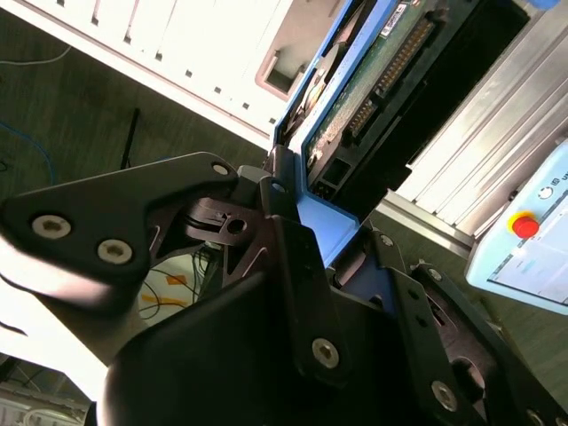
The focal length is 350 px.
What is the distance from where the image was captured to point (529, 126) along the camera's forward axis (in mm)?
449

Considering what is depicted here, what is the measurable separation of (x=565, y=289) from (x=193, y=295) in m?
1.322

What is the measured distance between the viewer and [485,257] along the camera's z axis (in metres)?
0.510

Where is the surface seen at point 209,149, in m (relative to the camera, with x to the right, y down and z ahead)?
(-0.283, -0.235, 1.344)

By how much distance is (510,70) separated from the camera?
41.5 centimetres

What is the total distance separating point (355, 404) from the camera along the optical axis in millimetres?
68

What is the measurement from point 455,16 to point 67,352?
13.0cm

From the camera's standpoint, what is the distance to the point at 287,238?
0.089 meters

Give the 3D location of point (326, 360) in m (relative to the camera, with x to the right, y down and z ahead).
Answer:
(0.008, 0.028, 0.065)

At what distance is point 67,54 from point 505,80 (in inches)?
51.97

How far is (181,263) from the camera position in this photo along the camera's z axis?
1.449 metres

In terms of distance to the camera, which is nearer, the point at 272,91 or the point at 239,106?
the point at 272,91

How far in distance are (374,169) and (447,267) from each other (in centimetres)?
164.5

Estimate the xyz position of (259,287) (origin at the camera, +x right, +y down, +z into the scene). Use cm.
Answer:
(-0.5, 1.8, 8.2)

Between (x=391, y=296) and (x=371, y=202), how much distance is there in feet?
0.154

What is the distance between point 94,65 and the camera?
1201 millimetres

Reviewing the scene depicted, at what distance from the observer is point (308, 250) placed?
9.0 centimetres

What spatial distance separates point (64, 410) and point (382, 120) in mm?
1037

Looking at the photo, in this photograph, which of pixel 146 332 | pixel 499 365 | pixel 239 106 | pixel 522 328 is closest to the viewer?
pixel 146 332

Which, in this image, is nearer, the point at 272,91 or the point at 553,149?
the point at 272,91

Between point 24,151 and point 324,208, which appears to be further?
point 24,151

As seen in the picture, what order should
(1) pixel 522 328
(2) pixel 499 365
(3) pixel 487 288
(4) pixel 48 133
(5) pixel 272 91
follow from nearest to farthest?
(2) pixel 499 365
(5) pixel 272 91
(3) pixel 487 288
(4) pixel 48 133
(1) pixel 522 328

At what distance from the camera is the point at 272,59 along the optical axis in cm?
38.7
